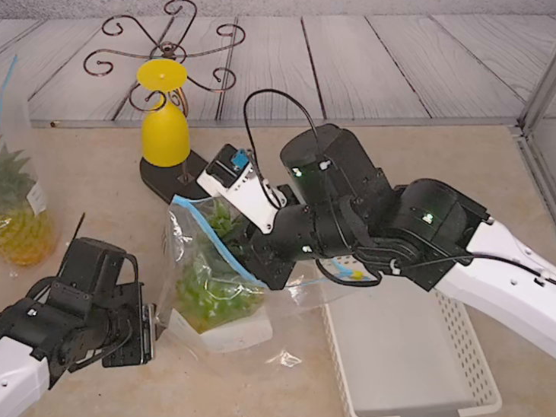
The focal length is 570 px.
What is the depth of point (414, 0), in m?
1.058
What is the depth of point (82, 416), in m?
0.852
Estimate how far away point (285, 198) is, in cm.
62.0
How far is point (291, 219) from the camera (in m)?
0.568
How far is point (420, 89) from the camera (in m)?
1.220
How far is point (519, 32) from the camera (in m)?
1.112
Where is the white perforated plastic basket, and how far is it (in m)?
(399, 358), 0.878 m
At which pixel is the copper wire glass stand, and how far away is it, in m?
(170, 174), 1.118 m
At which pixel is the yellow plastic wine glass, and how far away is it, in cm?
(165, 128), 89.7 cm
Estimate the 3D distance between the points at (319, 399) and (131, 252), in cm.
39.8
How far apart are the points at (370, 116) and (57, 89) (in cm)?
67.7
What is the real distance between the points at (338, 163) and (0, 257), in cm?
68.6
